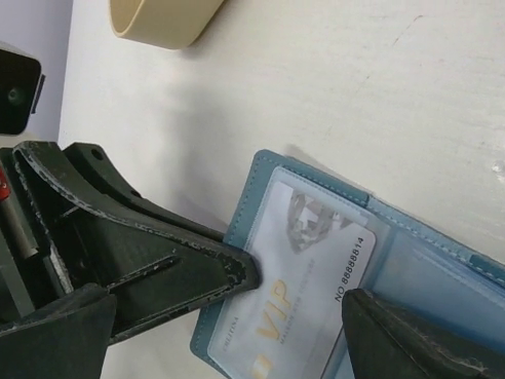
**Question:** Advance the TCP 3 centimetres along its approach direction: would it remain short of the whitish credit card located at column 298, row 296? Answer yes or no.
**Answer:** no

**Question:** Which way is the whitish credit card located at column 298, row 296 from the fingertips, left or right, and how far? Round it. Don't use digits.
**Answer:** right three centimetres

**Question:** I need to center on the card holder located at column 459, row 293. Shift left or right?
**Answer:** right

